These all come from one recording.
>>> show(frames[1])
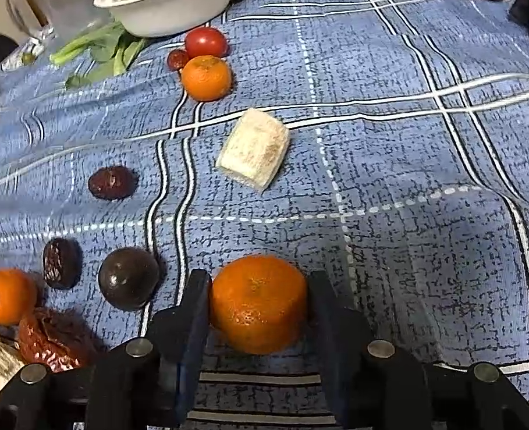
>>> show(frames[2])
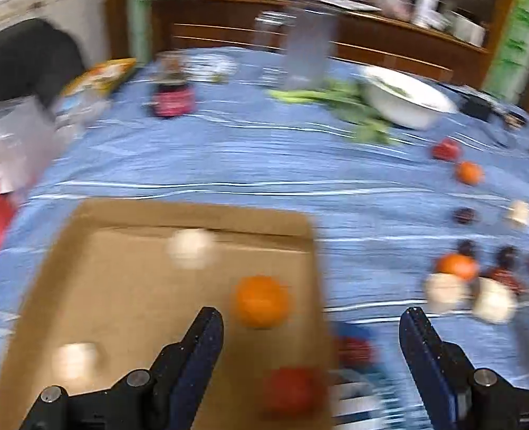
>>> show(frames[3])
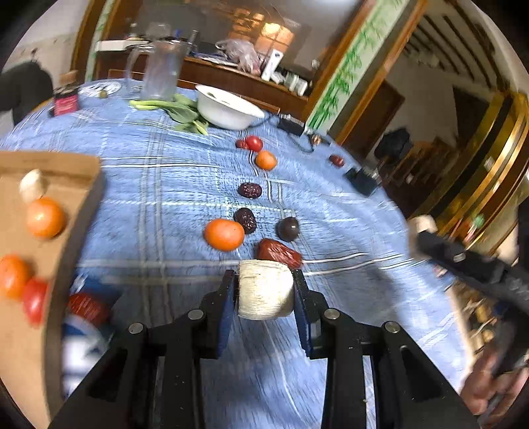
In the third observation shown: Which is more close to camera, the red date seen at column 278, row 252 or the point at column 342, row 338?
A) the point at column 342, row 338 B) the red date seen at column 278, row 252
A

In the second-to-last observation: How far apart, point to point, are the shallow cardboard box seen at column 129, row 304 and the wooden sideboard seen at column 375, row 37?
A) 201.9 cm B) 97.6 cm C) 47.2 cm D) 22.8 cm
B

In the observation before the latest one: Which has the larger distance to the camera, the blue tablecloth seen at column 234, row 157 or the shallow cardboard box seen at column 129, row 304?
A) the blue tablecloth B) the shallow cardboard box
A

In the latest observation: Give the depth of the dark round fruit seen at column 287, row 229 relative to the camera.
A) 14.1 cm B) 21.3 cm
B

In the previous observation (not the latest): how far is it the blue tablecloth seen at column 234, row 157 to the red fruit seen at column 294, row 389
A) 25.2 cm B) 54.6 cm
A

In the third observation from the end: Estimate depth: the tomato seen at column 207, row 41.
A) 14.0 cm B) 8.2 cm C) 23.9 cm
C

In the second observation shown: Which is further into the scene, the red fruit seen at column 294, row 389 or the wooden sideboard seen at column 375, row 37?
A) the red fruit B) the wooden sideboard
B

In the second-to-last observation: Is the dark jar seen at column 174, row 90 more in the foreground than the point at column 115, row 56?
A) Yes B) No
A

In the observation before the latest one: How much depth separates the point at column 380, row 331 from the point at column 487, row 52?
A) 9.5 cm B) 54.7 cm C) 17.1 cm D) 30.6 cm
B

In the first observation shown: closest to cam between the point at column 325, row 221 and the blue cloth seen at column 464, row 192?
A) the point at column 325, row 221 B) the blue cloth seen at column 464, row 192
B

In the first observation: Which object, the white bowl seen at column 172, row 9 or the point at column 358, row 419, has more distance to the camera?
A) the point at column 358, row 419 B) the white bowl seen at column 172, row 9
B

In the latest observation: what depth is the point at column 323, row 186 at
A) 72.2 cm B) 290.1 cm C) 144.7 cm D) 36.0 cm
D

